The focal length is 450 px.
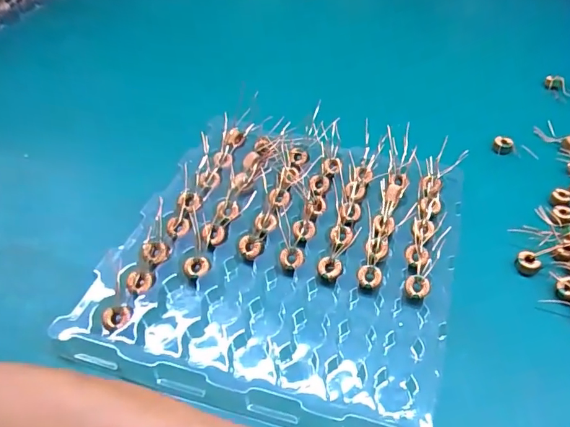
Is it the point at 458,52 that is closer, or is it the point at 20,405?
the point at 20,405

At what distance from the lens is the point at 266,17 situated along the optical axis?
995mm

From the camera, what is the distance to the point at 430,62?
1.145m

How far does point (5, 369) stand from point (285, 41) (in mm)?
931

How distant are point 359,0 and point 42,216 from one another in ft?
2.765

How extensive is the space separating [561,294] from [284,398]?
9.90 inches

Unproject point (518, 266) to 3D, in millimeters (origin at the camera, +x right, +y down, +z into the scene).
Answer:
(216, 49, 385)

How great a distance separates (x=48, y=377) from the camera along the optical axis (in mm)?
282

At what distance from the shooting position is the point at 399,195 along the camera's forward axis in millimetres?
429

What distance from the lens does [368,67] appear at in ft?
3.766

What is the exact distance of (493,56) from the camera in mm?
1100

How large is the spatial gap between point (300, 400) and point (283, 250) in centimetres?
13.1

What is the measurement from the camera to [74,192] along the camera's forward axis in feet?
1.624

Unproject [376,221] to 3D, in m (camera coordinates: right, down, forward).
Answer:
(0.088, 0.008, 0.417)

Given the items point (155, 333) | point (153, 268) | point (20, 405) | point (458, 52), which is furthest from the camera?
point (458, 52)

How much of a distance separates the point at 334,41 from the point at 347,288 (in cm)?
86.4

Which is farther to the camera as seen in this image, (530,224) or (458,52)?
(458,52)

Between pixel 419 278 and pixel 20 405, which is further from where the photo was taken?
pixel 419 278

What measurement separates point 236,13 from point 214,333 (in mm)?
837

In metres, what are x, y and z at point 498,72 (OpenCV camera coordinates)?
(0.568, -0.376, 1.123)

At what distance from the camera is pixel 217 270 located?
39.5cm

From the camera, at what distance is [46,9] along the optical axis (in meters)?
0.789

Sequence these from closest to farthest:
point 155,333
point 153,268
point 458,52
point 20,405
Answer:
point 20,405 < point 155,333 < point 153,268 < point 458,52
